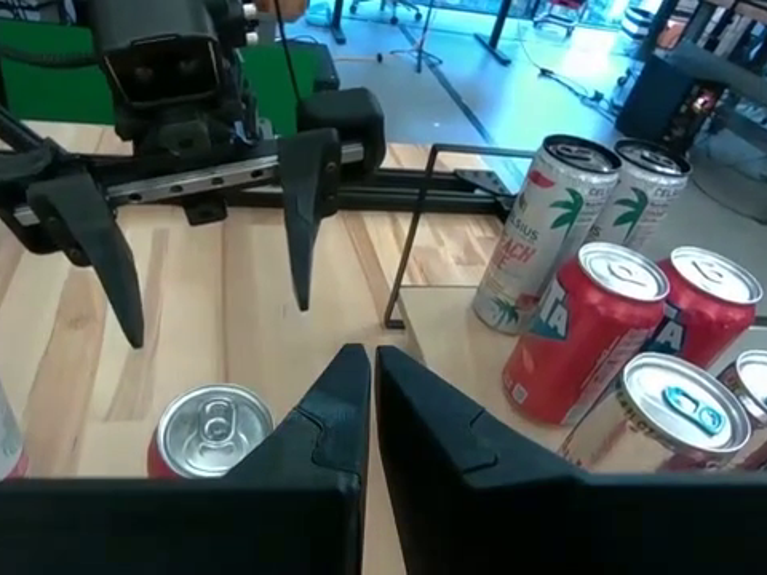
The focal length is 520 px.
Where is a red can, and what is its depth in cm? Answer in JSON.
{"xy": [596, 320], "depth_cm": 30.3}
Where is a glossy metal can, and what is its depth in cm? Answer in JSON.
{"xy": [213, 428], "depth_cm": 24.2}
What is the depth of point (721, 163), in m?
3.15
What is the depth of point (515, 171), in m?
0.73
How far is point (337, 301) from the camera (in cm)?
50.4
